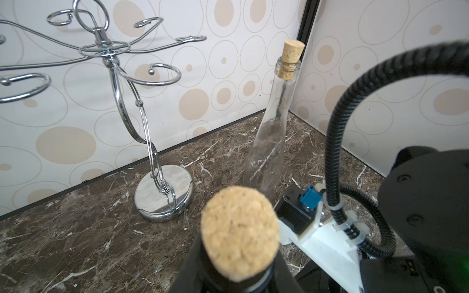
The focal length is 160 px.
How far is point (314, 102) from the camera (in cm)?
66.6
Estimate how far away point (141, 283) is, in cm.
30.5
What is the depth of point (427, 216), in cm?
8.1
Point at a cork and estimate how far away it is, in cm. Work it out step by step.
Position in the image: (245, 205)
Endpoints: (205, 248), (276, 214)
Size in pixels = sqrt((276 - 205)^2 + (248 - 214)^2) = 79 px
Real size: about 2.7 cm
Depth = focal length * real size / size in pixels = 160 * 2.7 / 79 = 5.5 cm
